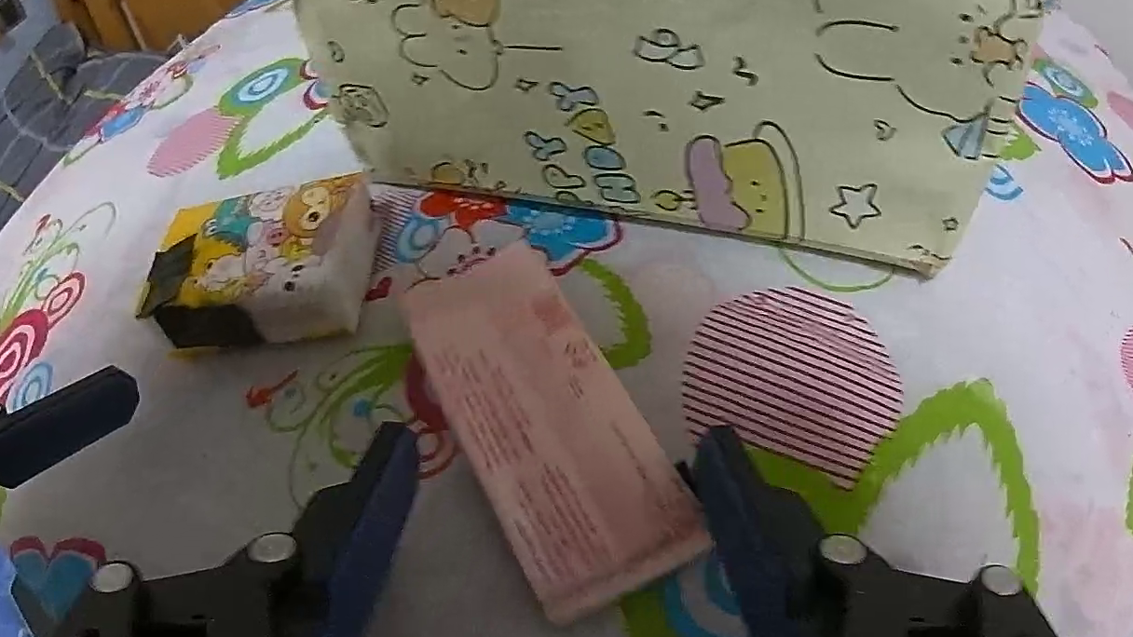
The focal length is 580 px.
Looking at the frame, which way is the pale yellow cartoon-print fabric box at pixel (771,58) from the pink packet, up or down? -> up
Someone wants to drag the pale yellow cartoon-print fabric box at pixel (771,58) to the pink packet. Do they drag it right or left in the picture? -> left
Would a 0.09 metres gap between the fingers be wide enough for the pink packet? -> yes
